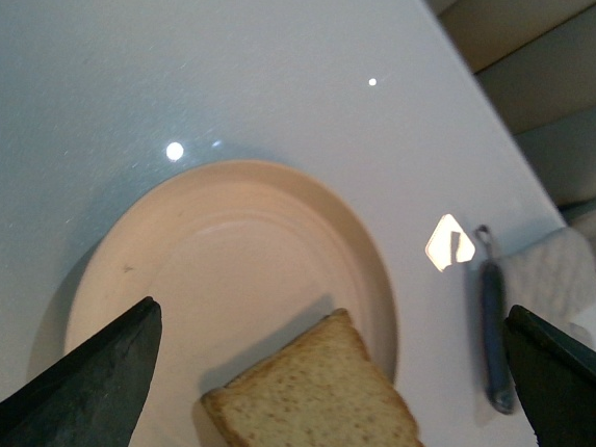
Prompt: is the point at (264, 27) nearer to camera compared to the point at (42, 210)
Response: no

Prompt: Which is at a greater distance from the camera, the point at (132, 409) or the point at (48, 125)?
Response: the point at (48, 125)

Prompt: Between the point at (369, 159) and the point at (214, 297), what's closest to the camera?
Response: the point at (214, 297)

Prompt: Checking: how far is the point at (42, 386) from my camera right now, in centimeters?
Response: 6.8 cm

